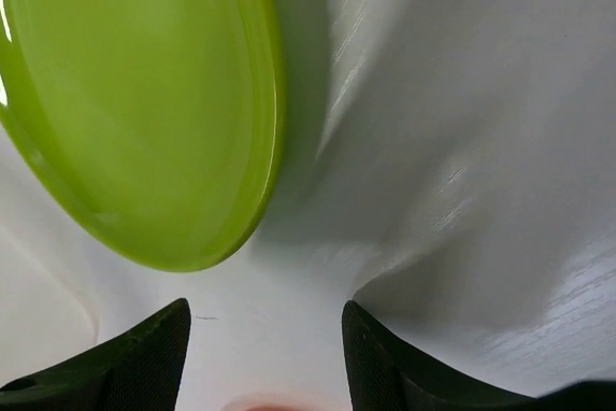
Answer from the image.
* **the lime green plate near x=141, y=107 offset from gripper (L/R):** 0.044m left.
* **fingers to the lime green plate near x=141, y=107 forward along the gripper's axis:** 0.054m.
